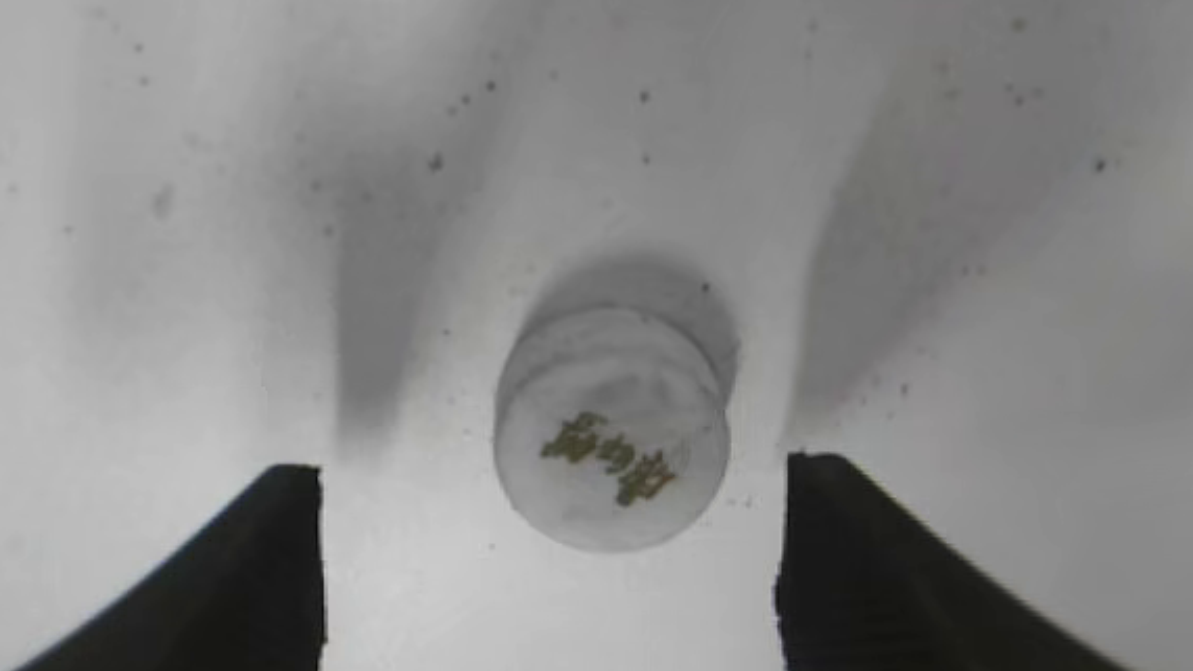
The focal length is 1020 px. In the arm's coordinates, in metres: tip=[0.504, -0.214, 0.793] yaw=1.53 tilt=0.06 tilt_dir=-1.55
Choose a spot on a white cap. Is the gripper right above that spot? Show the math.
White cap: pixel (615, 425)
Spot straight below the gripper: (559, 497)
Offset right in the picture ~ 0.007 m
Offset up in the picture ~ 0.009 m
Picture right, in the arm's axes = (cos(yaw), sin(yaw)) = (cos(1.53), sin(1.53)) = (0.041, 0.999)
Picture up, in the arm's axes = (-sin(yaw), cos(yaw)) = (-0.999, 0.041)
Move = offset right * picture right + offset up * picture up = 0.007 * (0.041, 0.999) + 0.009 * (-0.999, 0.041) = (-0.009, 0.007) m
Target = tip + move = (0.504, -0.214) + (-0.009, 0.007) = (0.495, -0.207) m
Length of the move = sqrt((-0.009)**2 + 0.007**2) = 0.011 m
Lined up (within 0.02 m)? 0.011 < 0.02, so yes
